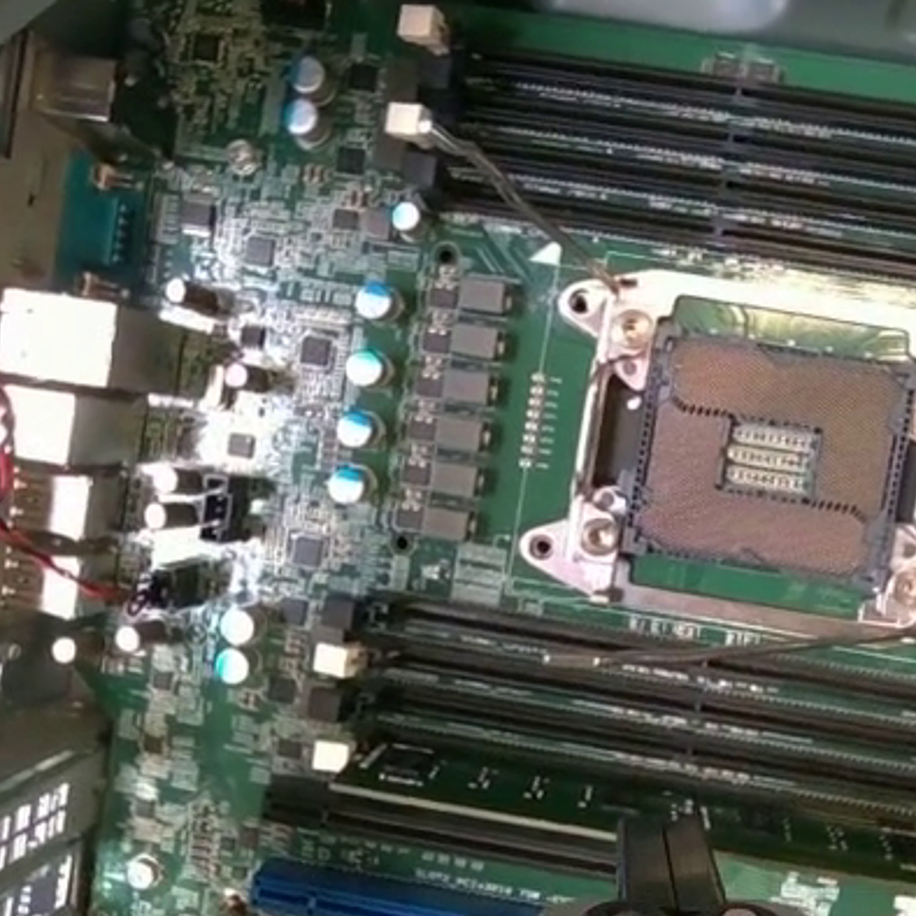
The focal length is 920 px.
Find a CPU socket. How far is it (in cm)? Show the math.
Position in the image: (759, 454)
Opposite edges: (747, 624), (797, 288)
Size in pixels = √((797 − 747)² + (624 − 288)²) = 340 px
Physical size ≈ 7.7 cm
Depth = focal length × physical size / size in pixels = 920 × 7.7 / 340 = 20.8 cm
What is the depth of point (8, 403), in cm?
18.8
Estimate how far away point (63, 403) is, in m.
0.187
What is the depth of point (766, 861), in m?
0.182
